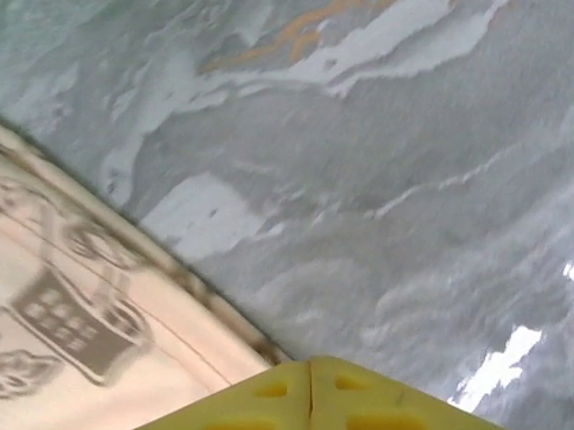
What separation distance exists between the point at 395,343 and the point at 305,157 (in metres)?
0.048

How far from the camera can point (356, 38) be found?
0.114 meters

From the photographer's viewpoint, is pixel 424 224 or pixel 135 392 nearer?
pixel 424 224

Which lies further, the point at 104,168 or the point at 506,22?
the point at 104,168

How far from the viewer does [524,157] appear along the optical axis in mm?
112

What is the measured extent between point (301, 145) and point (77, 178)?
0.189ft

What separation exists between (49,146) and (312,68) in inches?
2.72

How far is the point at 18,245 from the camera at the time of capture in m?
0.143

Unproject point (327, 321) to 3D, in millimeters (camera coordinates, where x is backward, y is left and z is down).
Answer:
(-129, -10, 25)

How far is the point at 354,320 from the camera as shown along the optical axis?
12.7cm

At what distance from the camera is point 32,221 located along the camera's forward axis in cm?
14.0

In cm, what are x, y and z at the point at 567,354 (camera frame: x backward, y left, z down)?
(-11.8, -6.3, 3.1)

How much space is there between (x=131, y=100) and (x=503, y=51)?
0.279 feet

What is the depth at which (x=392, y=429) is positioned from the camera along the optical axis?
0.073m

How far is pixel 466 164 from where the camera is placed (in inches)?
4.51

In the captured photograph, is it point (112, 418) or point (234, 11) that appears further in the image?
point (112, 418)

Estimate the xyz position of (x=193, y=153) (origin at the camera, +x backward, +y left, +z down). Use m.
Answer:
(-0.127, 0.022, -0.015)

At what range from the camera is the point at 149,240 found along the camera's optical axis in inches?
5.27

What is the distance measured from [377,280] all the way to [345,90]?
44 millimetres

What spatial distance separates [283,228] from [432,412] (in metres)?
0.062

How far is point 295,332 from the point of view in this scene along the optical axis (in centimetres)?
13.1
